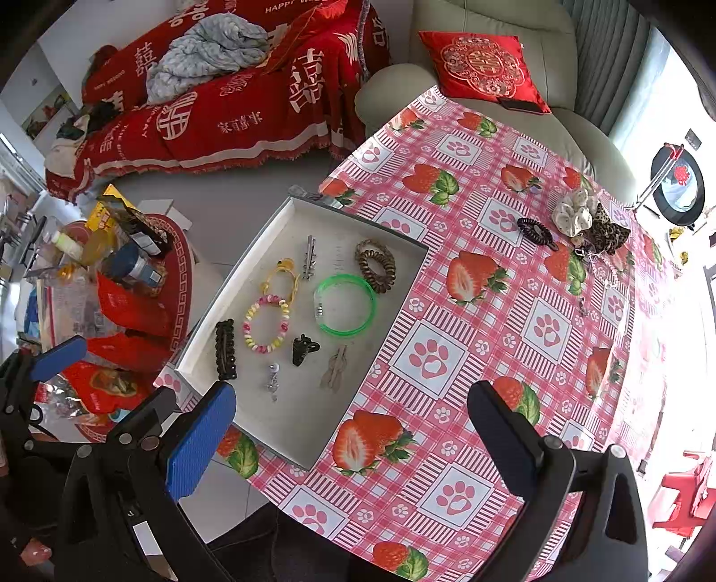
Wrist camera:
The nearer to the camera, of the point at x=494, y=503 and the point at x=230, y=161, is the point at x=494, y=503.
The depth of the point at x=196, y=215 exceeds that of the point at x=175, y=271 by 501 mm.
Of the point at x=311, y=522 and the point at x=272, y=86, the more remote from the camera is the point at x=272, y=86.
The point at x=533, y=309 lies at roughly 314 mm from the camera.
The distance from the point at x=175, y=271 to the point at x=311, y=522 is 664 mm.
